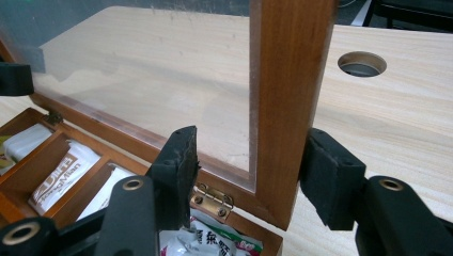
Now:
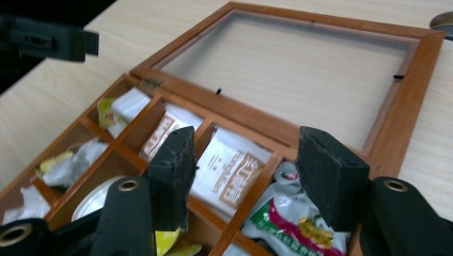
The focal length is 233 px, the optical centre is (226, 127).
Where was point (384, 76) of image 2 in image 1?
hidden
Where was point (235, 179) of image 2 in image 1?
hidden
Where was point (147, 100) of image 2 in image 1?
[48, 136]
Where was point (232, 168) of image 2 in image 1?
hidden
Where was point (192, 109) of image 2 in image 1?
[91, 145]
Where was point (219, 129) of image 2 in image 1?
[117, 167]
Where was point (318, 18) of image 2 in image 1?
hidden
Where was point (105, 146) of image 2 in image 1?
out of view
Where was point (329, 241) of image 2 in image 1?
out of view
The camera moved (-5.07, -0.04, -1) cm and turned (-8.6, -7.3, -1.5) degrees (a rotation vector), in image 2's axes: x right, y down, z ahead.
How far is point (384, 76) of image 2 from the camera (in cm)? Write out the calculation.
In image 1: hidden, so can't triangulate
Depth by eye: about 22.8 cm
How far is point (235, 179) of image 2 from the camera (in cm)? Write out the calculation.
In image 1: hidden, so can't triangulate
Depth by eye: about 16.7 cm
